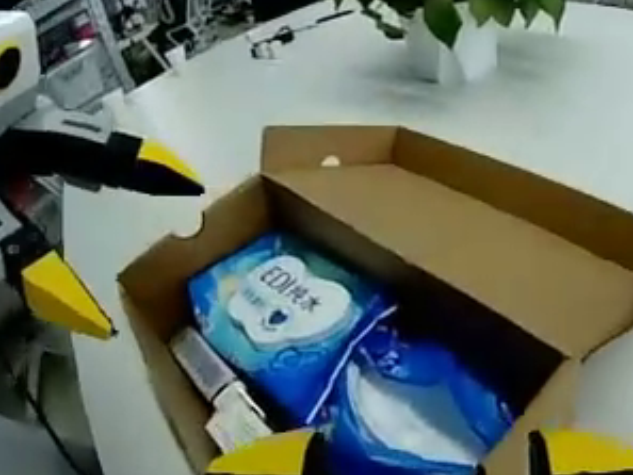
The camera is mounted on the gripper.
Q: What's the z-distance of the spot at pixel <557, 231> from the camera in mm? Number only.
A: 307
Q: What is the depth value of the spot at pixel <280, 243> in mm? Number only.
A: 387
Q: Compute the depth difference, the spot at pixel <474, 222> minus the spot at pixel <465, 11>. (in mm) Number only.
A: -208
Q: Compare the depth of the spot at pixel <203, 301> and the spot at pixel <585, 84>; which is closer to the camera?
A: spot at pixel <203, 301>
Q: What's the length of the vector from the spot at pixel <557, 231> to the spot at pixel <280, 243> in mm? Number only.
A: 228
